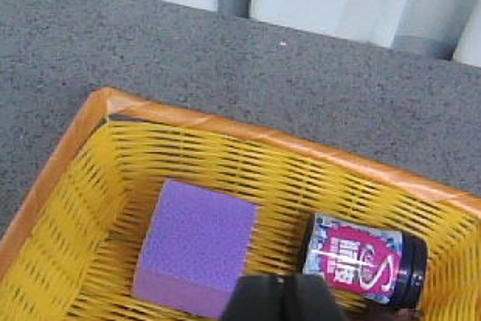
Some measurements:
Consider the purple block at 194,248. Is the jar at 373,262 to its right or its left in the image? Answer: Right.
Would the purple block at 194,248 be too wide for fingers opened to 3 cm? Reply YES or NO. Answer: YES.
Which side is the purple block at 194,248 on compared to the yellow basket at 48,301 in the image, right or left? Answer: Right.
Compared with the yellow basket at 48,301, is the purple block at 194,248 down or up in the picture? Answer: Up.
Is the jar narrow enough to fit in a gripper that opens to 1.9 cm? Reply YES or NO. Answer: NO.
